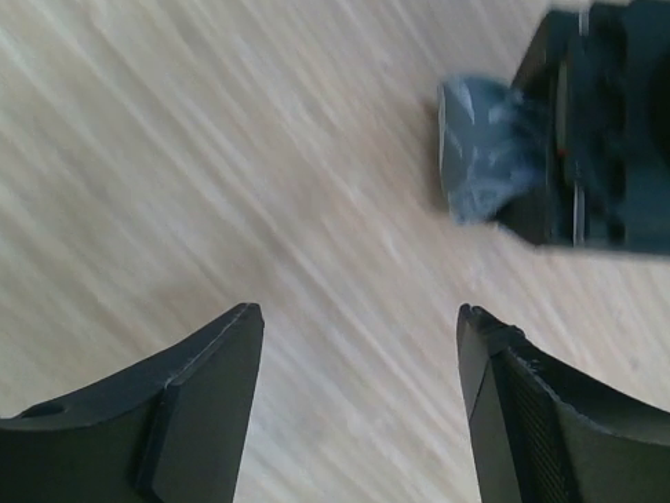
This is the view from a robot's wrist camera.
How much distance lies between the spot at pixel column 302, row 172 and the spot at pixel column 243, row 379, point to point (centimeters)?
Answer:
10 cm
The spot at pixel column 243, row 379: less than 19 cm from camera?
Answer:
yes
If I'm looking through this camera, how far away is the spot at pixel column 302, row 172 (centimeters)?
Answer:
22 cm
